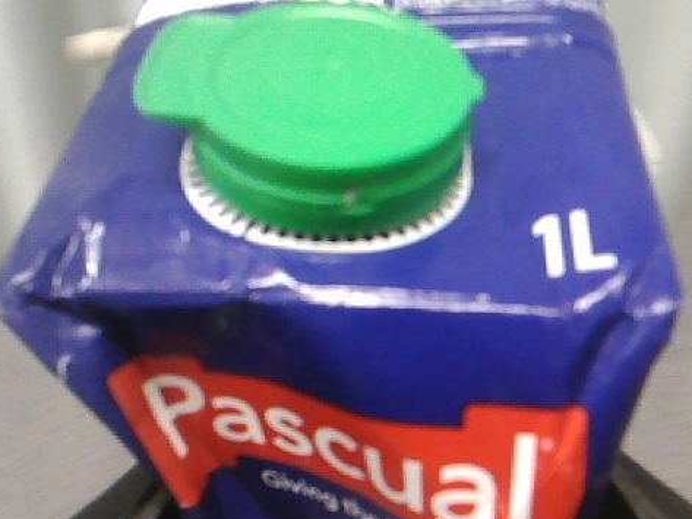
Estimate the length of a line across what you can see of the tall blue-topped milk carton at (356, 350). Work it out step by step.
Physical size ≈ 5.7 cm
Endpoints: (32, 350), (660, 350)
Size in the image = 660 - 32 = 628 px
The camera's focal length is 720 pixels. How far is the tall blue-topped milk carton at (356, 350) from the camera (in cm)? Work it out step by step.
Distance = focal length × physical size / size in the image = 720 × 5.7 / 628 = 6.5 cm
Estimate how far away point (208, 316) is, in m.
0.064
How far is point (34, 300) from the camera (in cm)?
6.6
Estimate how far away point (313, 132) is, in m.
0.061
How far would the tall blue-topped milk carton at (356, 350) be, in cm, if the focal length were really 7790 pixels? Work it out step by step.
Distance = focal length × physical size / size in the image = 7790 × 5.7 / 628 = 70.7 cm
